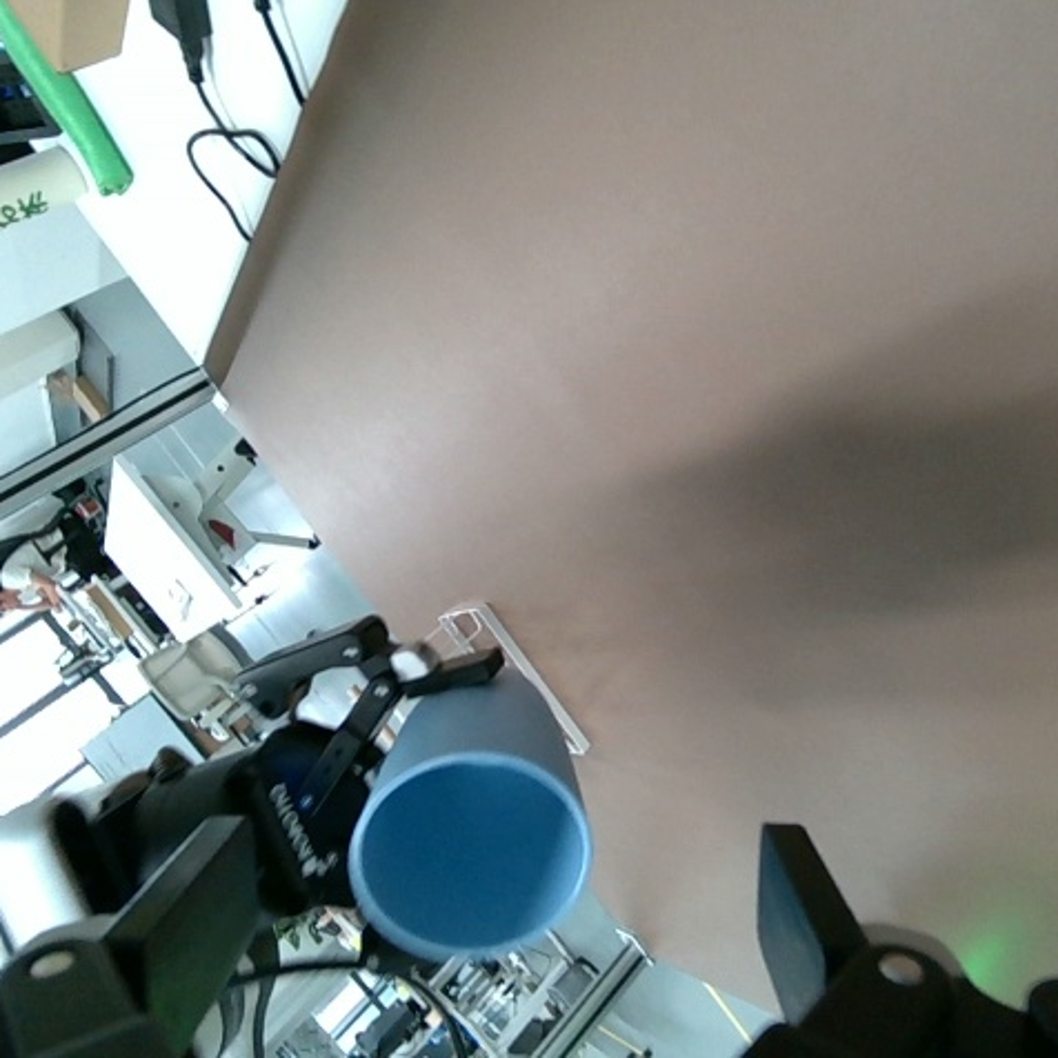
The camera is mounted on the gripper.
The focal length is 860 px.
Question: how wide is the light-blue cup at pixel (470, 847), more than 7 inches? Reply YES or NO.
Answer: NO

